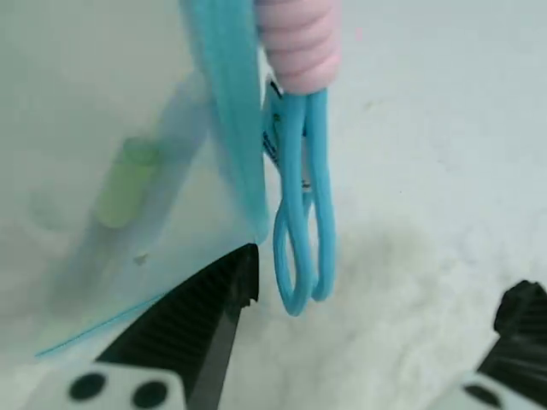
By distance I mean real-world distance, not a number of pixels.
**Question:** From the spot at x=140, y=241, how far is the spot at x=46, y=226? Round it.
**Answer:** I get 6 centimetres.

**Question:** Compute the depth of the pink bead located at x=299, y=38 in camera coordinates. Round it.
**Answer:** That's 9 centimetres.

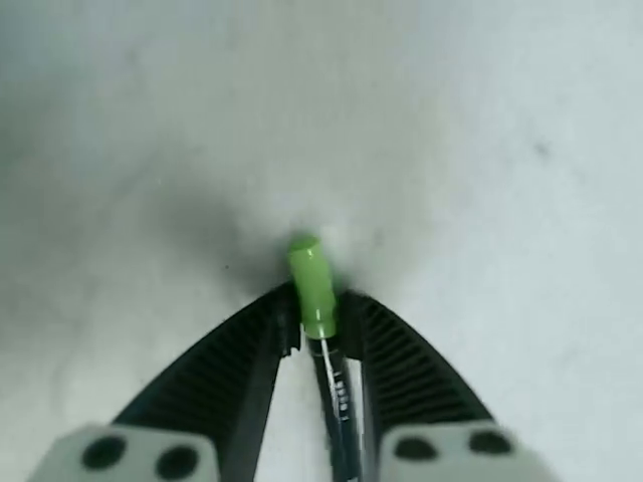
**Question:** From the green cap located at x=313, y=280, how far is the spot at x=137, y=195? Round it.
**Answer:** I get 6 centimetres.

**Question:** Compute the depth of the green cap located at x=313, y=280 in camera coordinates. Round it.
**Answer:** That's 13 centimetres.

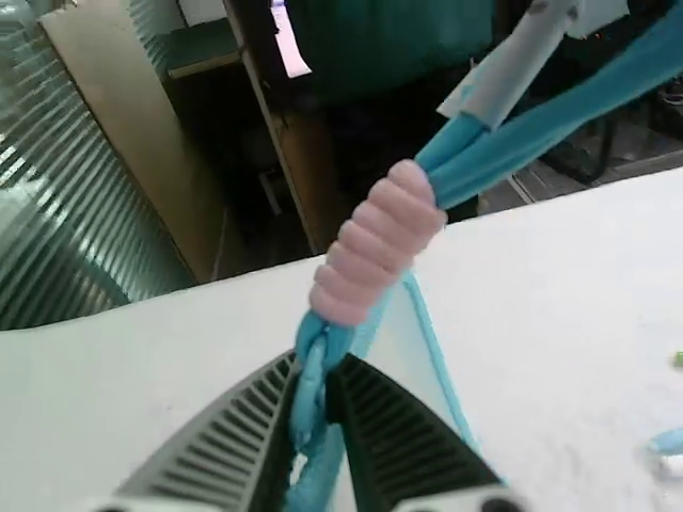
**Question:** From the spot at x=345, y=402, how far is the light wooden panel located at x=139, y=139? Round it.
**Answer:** I get 116 centimetres.

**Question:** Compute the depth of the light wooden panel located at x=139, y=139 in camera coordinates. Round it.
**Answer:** That's 113 centimetres.

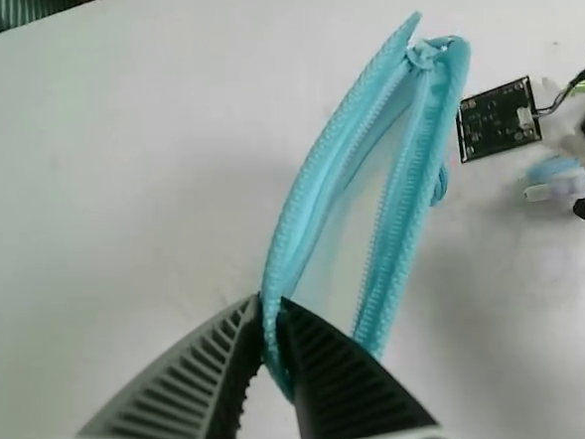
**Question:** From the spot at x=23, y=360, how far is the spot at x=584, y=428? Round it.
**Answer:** I get 40 centimetres.

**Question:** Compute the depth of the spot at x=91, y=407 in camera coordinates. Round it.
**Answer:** That's 34 centimetres.

